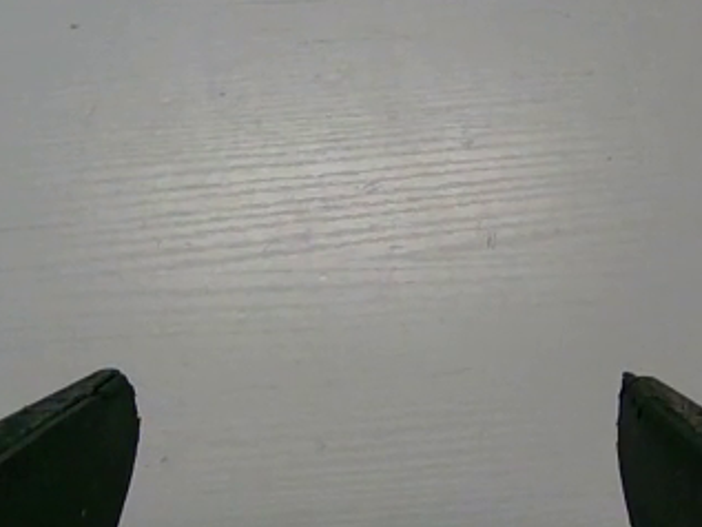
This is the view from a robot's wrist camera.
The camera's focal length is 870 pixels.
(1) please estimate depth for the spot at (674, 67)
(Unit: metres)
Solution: Approx. 0.339 metres.
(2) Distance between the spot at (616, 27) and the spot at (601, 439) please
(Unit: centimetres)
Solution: Approx. 16.1 centimetres.
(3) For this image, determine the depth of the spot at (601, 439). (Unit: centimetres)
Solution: Approx. 31.8 centimetres.
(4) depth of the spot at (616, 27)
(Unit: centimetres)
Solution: Approx. 34.0 centimetres.
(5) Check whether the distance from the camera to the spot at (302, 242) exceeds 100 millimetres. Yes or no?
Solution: Yes.
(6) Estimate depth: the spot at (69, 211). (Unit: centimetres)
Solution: Approx. 31.7 centimetres.
